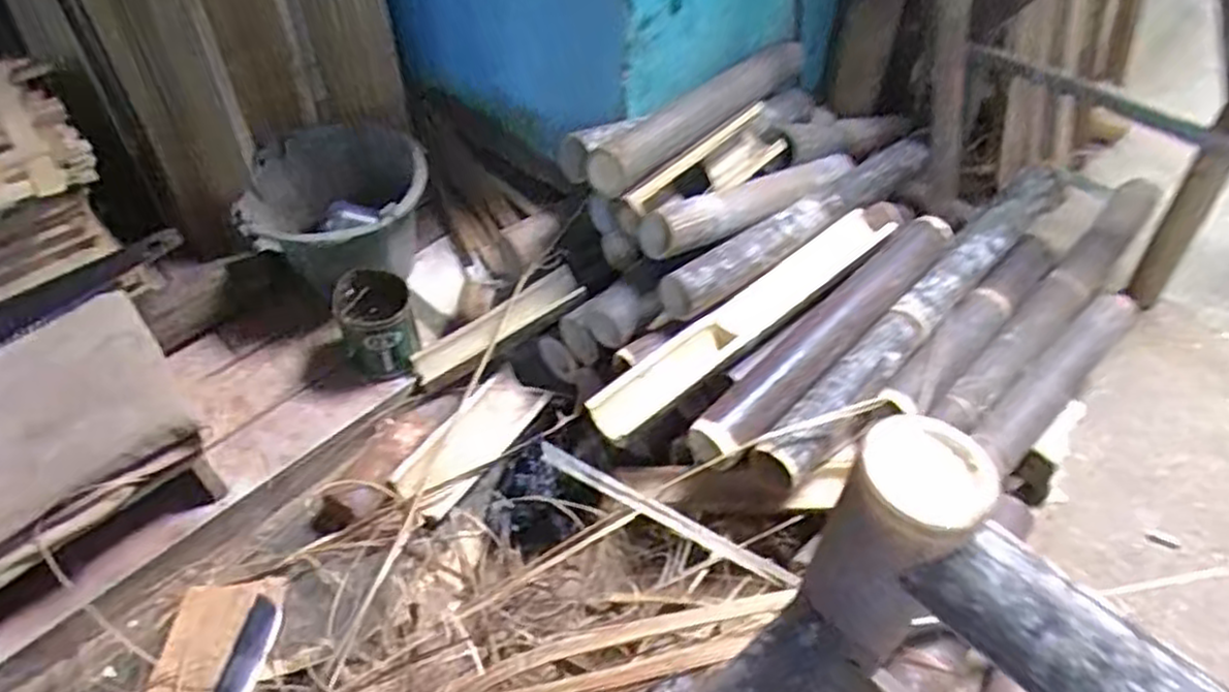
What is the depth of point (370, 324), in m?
0.99
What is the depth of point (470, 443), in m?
1.01
